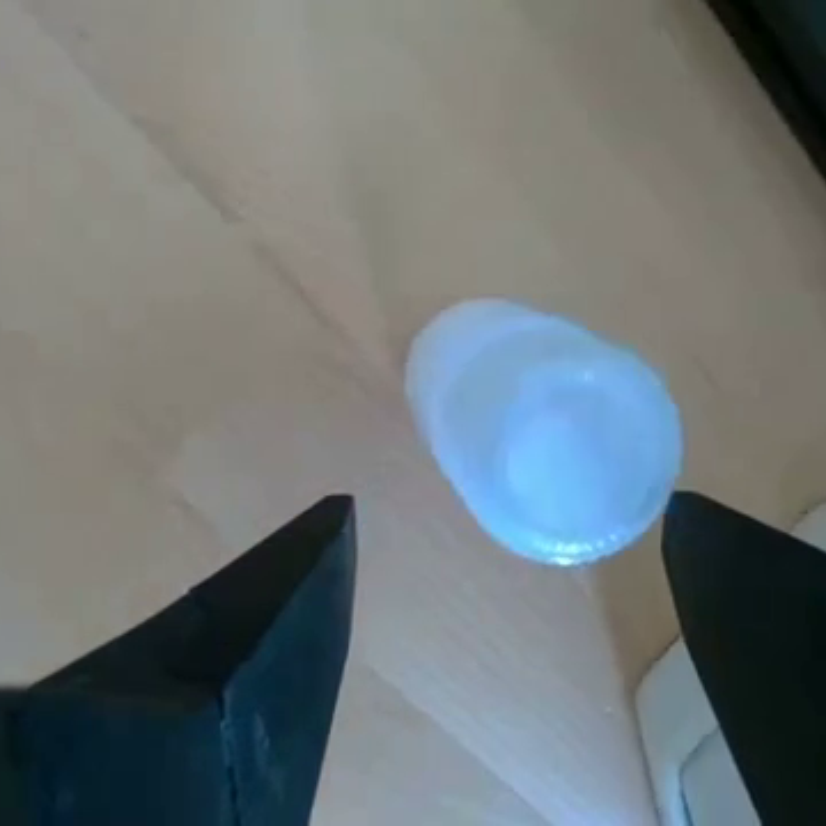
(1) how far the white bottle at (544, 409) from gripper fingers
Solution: I'd put it at 0.8 inches.
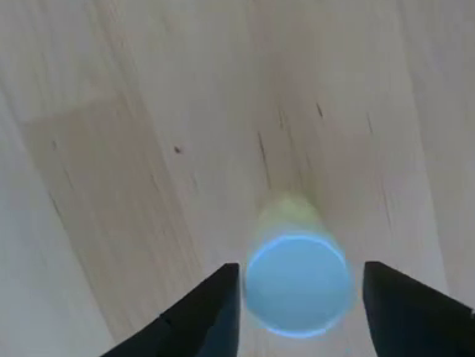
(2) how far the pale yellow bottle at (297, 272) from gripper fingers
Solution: I'd put it at 0.4 inches.
